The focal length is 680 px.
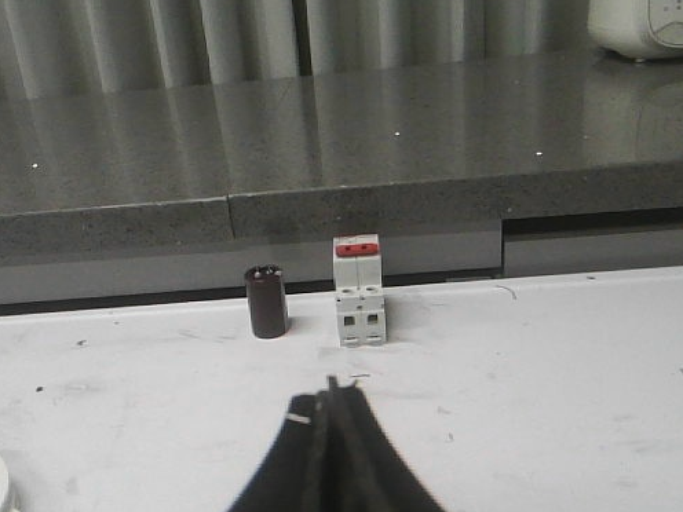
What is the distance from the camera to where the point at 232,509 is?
0.077m

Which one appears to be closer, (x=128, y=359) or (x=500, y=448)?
(x=500, y=448)

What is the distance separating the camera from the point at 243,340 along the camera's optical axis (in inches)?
20.90

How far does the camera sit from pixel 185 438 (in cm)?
42.6

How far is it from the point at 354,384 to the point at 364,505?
38.9 cm

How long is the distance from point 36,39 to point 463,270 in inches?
37.06

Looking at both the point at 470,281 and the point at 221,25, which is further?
the point at 221,25

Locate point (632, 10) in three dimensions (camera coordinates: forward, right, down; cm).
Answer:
(89.2, 37.3, -31.5)

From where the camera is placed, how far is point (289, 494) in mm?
80

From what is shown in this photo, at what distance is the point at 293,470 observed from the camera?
86mm

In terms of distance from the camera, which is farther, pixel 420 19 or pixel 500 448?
pixel 420 19

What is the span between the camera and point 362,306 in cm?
49.2

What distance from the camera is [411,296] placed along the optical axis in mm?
572

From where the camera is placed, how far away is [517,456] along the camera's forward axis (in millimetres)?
386

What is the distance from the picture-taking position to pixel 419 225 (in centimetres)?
57.4

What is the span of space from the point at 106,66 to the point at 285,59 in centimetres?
31.2

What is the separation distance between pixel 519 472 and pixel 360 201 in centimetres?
26.1

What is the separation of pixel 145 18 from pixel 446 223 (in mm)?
840

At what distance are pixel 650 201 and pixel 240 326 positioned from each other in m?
0.343

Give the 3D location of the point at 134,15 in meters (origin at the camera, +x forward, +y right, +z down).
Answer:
(1.175, -0.360, -0.417)

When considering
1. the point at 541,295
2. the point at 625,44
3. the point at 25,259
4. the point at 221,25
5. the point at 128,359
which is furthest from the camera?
the point at 221,25

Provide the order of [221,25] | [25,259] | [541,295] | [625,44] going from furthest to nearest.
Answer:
[221,25] → [625,44] → [25,259] → [541,295]

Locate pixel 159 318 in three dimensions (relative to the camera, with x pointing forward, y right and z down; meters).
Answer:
(0.578, -0.157, 0.054)
